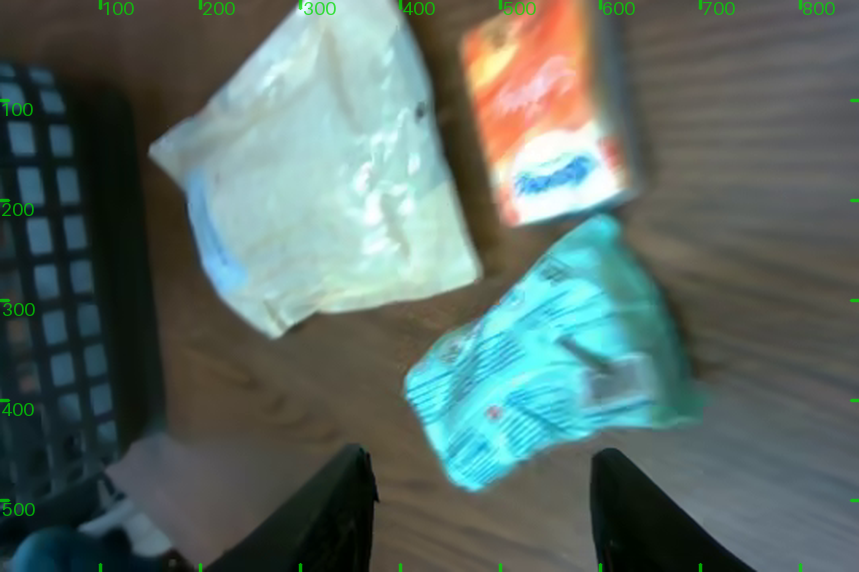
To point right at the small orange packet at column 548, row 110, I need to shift 0.7 inches to the right and 2.1 inches up.
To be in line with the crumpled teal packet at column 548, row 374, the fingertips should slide 0.8 inches to the right.
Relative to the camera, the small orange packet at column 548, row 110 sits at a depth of 6.8 inches.
